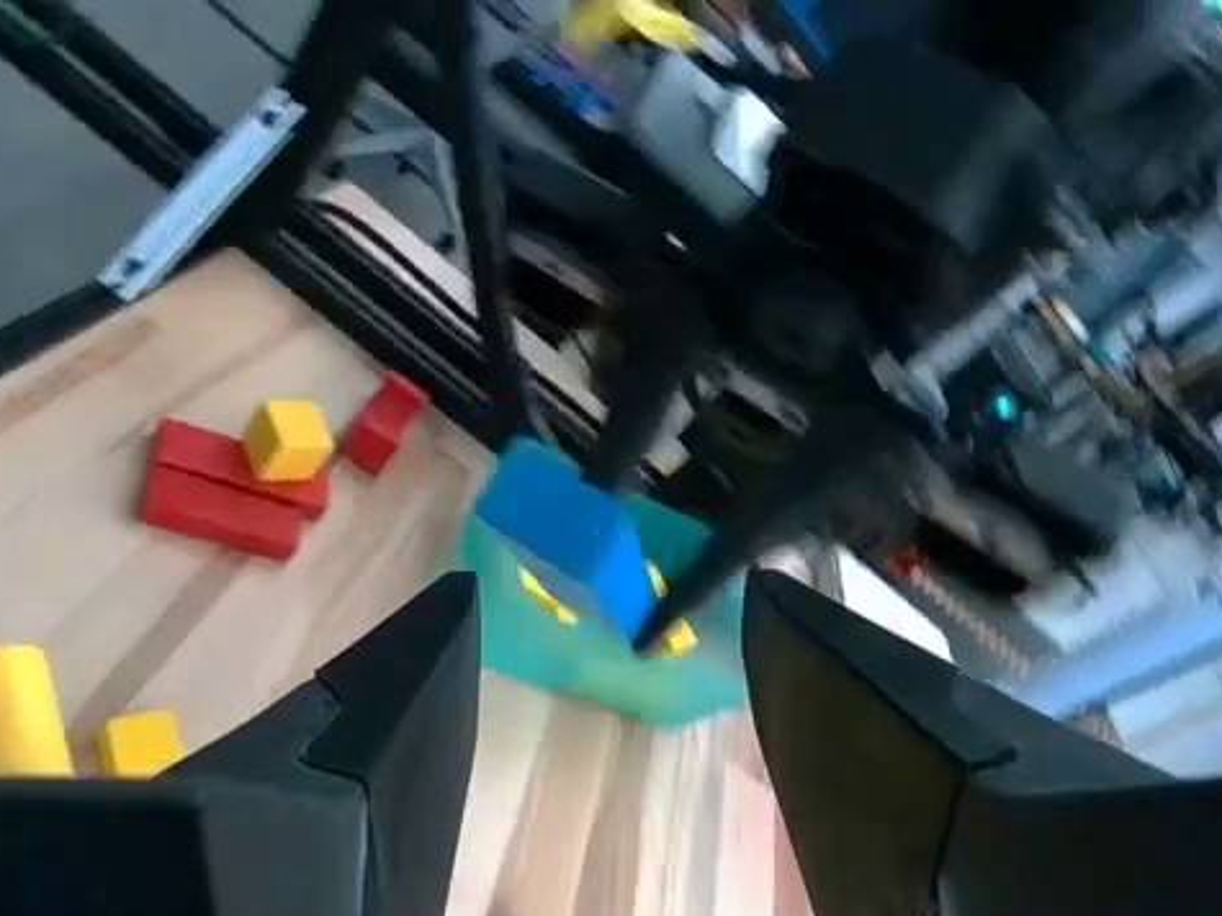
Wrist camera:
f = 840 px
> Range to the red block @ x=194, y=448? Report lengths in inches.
15.7 inches
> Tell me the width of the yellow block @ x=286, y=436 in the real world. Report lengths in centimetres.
4.3 centimetres
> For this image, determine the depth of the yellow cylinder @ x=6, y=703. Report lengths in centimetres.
27.5 centimetres
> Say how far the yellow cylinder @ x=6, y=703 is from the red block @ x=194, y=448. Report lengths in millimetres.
153 millimetres
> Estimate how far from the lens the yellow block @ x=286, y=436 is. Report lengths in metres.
0.395 metres
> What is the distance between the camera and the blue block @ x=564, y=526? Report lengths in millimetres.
184 millimetres
